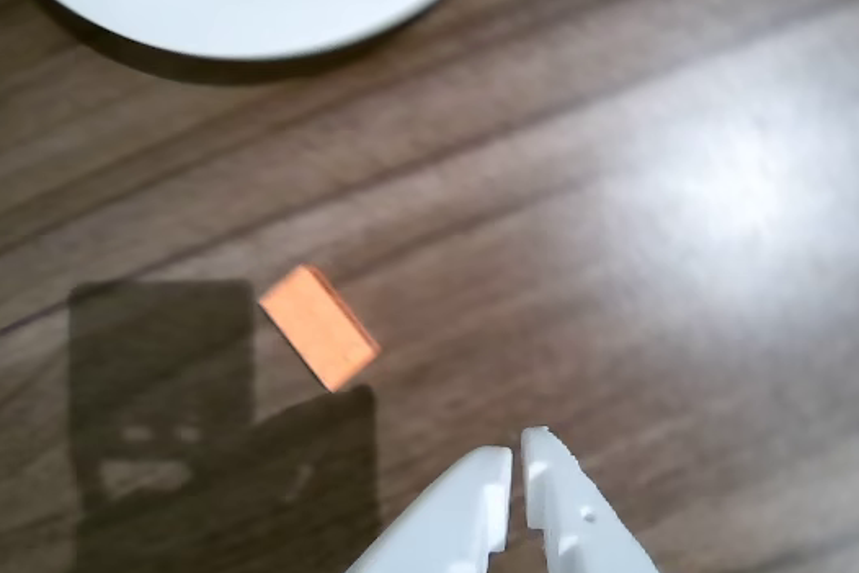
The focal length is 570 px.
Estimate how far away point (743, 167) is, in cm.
17.9
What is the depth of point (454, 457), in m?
0.175
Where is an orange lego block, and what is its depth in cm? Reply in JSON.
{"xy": [304, 306], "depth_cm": 17.3}
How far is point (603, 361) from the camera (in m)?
0.176
